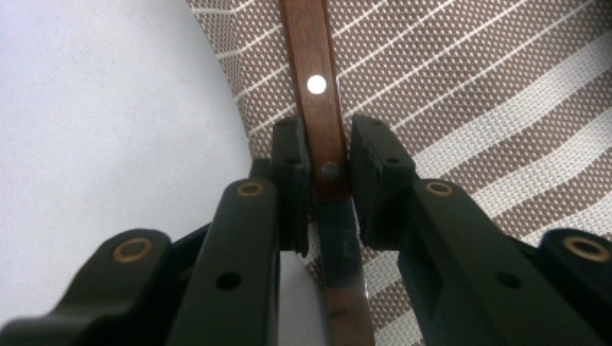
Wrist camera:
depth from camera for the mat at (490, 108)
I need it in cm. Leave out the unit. 10.5
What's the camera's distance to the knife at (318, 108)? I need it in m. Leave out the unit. 0.094
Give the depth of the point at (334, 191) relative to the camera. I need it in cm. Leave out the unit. 9.6
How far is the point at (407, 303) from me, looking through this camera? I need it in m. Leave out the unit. 0.110
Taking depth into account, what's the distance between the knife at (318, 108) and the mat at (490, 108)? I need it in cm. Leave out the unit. 5.9
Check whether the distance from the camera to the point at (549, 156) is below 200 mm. Yes
